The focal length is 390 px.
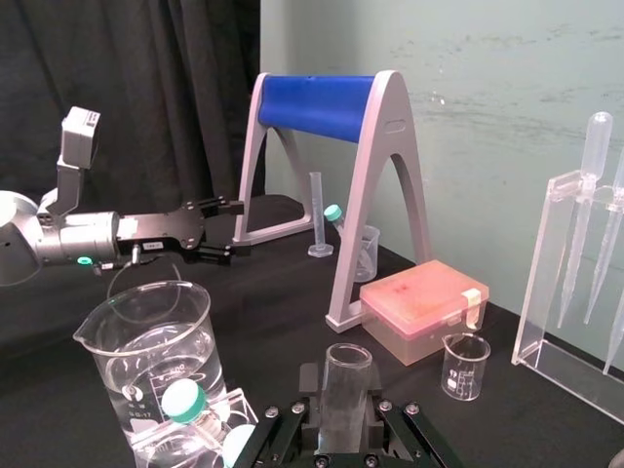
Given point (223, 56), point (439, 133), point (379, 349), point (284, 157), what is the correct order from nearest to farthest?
point (379, 349) → point (439, 133) → point (223, 56) → point (284, 157)

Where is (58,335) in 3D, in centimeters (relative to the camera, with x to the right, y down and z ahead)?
(-31.6, 11.8, 46.8)

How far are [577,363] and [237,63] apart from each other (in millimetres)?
903

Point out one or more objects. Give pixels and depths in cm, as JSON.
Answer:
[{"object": "test tube", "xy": [346, 385], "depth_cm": 15.0}]

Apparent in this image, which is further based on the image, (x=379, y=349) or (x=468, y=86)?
(x=468, y=86)

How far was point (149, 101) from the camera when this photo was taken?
107.6 cm

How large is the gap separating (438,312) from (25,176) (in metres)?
1.24

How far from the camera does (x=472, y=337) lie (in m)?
0.35

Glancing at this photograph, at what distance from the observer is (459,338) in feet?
1.17

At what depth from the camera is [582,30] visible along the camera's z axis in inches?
21.16

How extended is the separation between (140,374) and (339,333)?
23.2 centimetres

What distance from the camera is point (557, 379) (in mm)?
353

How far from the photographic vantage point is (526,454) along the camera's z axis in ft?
0.97

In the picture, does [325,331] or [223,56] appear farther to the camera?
[223,56]

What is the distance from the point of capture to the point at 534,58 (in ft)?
1.97

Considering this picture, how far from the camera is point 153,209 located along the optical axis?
4.049ft

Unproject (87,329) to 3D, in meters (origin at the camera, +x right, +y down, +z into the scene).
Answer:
(-0.171, 0.066, 0.284)

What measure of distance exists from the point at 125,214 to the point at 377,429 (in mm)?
1263
